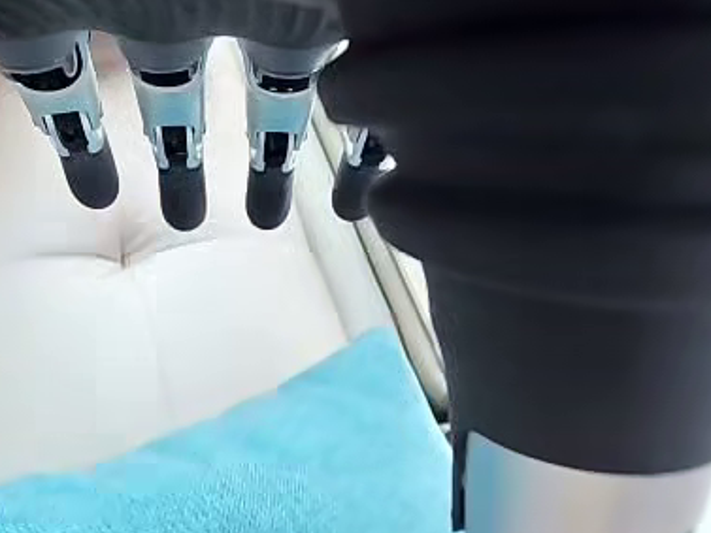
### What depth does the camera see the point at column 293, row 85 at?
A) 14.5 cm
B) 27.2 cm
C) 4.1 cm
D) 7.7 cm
A)

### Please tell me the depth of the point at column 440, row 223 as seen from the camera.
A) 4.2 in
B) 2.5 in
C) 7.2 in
B)

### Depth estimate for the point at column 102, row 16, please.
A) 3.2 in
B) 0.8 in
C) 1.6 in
A)

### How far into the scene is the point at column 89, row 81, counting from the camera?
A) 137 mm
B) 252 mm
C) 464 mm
A)

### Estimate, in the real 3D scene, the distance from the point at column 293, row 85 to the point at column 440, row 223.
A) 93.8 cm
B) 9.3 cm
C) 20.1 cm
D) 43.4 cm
B)

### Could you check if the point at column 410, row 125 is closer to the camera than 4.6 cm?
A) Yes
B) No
B)

